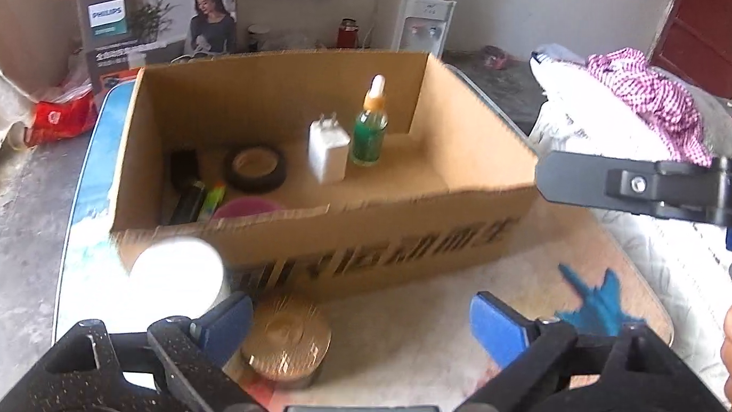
After a quarter turn clockwise of the image, which of the gold ribbed lid at column 288, row 340 or the white charger at column 330, row 140 lies closer to the right edge? the white charger
Which of the image's two halves, left or right, should you print if you want the black tape roll at column 255, row 169 in the print? left
If this photo were rotated 180 degrees, would the black tape roll at column 255, row 169 end up right of centre? yes
Which would a lidar pulse from the camera bounce back from sooner: the gold ribbed lid at column 288, row 340 or the white charger at column 330, row 140? the gold ribbed lid
